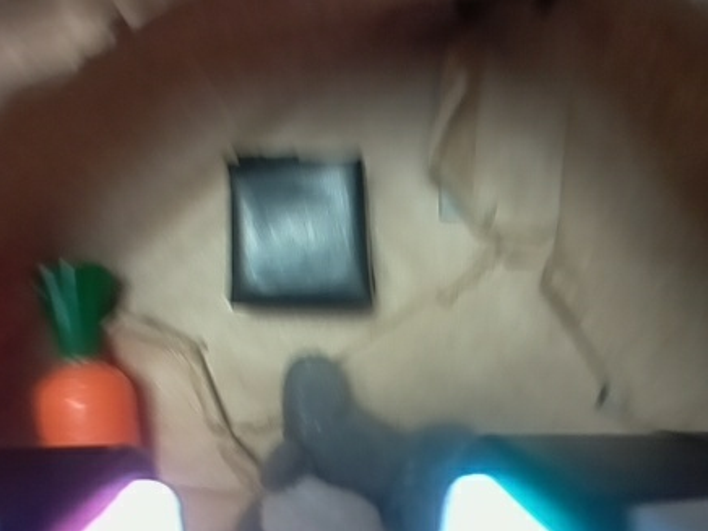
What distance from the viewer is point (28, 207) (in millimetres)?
146

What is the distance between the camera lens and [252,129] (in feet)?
0.584

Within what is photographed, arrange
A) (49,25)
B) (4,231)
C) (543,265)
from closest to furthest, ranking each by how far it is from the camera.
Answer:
(49,25), (4,231), (543,265)

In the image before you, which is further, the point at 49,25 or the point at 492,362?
the point at 492,362

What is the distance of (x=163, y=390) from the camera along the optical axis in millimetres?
166

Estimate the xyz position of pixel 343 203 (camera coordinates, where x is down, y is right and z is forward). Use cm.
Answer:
(-1.8, -0.3, 15.8)

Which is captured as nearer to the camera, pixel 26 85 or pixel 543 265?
pixel 26 85

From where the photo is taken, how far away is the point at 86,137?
0.490 ft

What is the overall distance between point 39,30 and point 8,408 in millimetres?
123

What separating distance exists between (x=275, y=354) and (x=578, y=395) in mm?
95

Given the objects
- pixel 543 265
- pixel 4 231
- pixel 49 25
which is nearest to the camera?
pixel 49 25

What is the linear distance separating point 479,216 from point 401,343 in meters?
0.047

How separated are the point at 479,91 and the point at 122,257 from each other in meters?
0.129

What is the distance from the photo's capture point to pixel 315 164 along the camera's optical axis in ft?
0.522

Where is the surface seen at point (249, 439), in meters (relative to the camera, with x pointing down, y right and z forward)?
(0.055, -0.033, 0.165)

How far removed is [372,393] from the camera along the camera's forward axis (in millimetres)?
169

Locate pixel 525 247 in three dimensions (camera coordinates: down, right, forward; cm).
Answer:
(-0.6, 5.4, 17.5)

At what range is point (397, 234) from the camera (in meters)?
0.176

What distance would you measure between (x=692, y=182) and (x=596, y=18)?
0.191 feet

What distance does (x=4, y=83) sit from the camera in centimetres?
10.1

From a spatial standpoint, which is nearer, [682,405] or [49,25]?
[49,25]

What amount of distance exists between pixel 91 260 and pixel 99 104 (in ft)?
0.170

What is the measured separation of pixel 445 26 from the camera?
18.1 centimetres
